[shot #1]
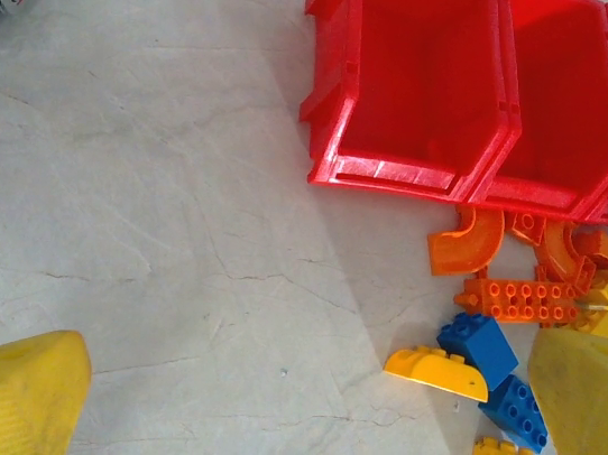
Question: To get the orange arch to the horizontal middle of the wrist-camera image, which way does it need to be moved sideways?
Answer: left

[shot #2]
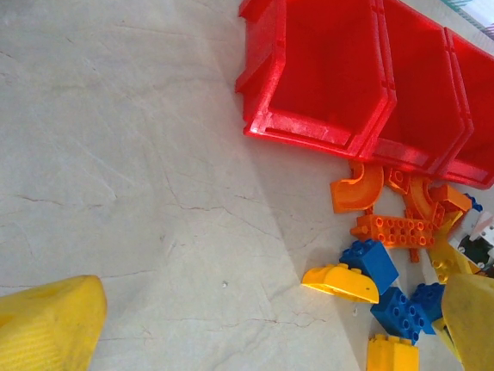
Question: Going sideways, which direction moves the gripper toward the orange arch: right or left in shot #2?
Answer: right

